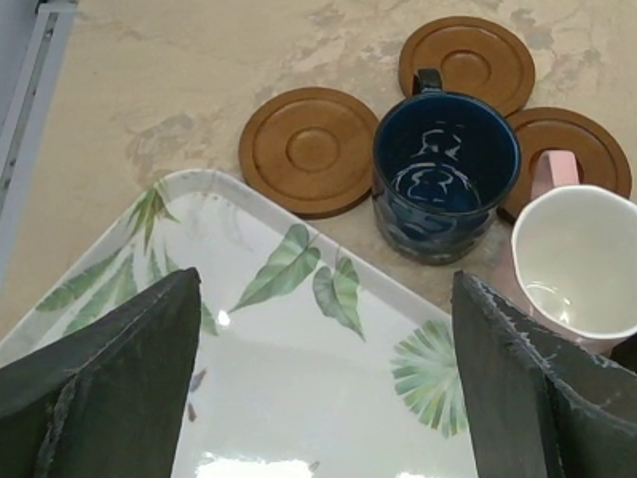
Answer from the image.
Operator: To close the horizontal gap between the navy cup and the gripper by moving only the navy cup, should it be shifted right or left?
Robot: left
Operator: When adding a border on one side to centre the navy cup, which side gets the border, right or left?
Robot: right
